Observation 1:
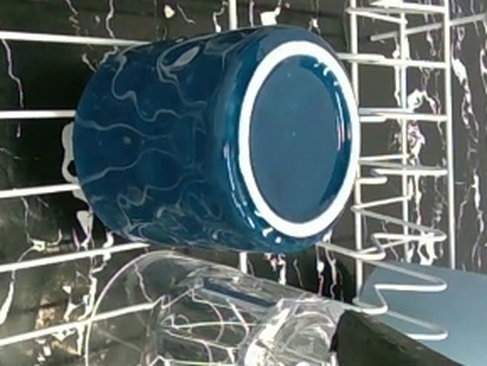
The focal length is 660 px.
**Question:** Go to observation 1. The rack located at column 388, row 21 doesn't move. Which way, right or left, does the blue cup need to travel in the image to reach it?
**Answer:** right

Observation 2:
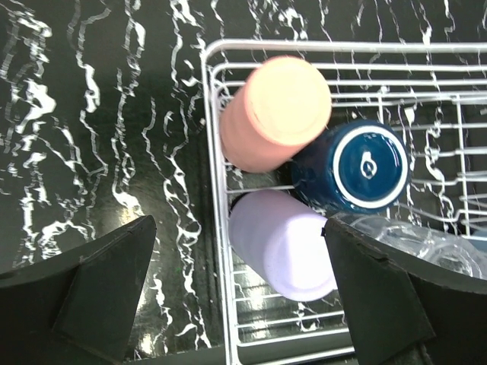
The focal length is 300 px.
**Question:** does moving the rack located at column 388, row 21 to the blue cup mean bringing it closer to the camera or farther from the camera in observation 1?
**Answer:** closer

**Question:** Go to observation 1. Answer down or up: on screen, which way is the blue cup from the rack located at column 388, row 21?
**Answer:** down

